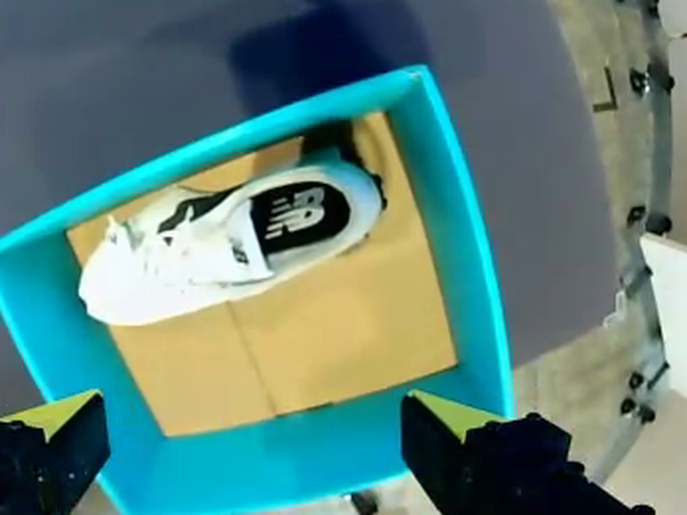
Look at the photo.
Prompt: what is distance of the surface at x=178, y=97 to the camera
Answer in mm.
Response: 363 mm

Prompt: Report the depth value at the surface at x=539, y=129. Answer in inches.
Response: 15.8 in

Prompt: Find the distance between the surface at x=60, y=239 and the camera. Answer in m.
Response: 0.363 m

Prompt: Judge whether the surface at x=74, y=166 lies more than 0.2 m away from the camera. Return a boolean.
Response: true

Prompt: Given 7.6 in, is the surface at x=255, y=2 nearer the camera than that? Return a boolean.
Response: false

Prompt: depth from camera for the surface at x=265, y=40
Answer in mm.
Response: 358 mm

